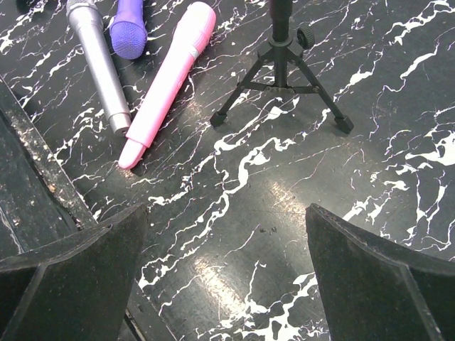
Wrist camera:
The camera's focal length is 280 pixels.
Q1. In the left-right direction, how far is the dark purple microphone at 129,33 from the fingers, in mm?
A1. Something like 130 millimeters left.

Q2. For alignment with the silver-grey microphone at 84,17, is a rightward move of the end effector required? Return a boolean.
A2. false

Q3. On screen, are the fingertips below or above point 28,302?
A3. The fingertips appear above point 28,302 in the camera image.

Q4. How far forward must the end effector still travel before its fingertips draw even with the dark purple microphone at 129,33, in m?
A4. 0.296 meters from the fingertips.

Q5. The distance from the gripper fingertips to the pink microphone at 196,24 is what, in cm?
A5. 29.4 centimeters from the fingertips.

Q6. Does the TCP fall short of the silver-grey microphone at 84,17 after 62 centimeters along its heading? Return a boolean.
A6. false

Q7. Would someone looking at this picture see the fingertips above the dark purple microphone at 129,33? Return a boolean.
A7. False.

